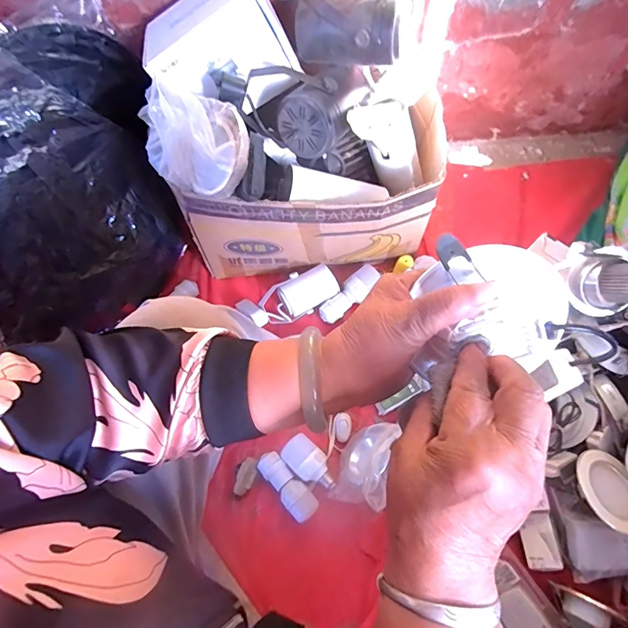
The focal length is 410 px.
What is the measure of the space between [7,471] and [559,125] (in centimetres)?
117.0

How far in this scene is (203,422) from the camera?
280 mm

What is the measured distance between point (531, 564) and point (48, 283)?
3.054 ft

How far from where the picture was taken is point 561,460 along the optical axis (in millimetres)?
664

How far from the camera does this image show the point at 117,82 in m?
0.719

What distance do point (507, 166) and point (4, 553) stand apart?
1117 mm

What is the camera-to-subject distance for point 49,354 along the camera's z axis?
27.9 centimetres

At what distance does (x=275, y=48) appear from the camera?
0.618 metres

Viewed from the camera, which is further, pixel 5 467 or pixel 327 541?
pixel 327 541

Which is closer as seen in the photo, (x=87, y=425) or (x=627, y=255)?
(x=87, y=425)

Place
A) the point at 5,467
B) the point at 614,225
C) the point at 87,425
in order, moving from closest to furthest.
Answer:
the point at 5,467, the point at 87,425, the point at 614,225

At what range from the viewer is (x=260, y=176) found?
0.614 metres

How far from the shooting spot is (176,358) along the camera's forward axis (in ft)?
0.950

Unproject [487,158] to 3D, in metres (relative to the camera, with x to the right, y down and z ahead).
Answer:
(0.424, -0.379, 1.008)

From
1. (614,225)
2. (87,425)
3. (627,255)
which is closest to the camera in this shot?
(87,425)

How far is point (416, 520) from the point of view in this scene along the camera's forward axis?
206 millimetres

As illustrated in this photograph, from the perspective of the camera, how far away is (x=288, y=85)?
658 mm

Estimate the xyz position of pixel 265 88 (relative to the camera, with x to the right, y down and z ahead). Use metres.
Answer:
(-0.077, -0.355, 0.650)

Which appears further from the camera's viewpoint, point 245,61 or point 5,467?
point 245,61

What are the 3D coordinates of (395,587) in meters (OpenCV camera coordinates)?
(0.044, 0.146, 0.220)

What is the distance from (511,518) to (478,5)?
0.822m

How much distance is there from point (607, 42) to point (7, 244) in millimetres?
1116

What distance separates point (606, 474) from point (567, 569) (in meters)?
0.158
